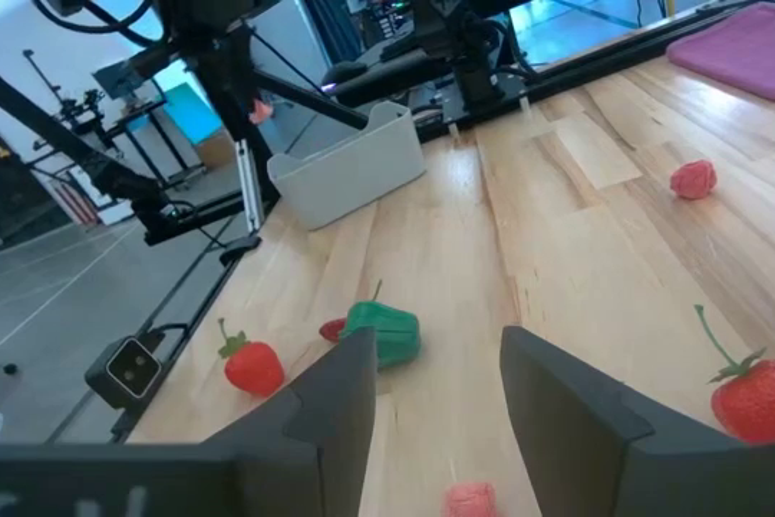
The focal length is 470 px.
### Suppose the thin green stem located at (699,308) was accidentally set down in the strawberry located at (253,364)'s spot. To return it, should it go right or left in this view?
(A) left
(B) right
(B) right

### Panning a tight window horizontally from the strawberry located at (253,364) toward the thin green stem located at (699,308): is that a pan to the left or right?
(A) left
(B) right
(B) right

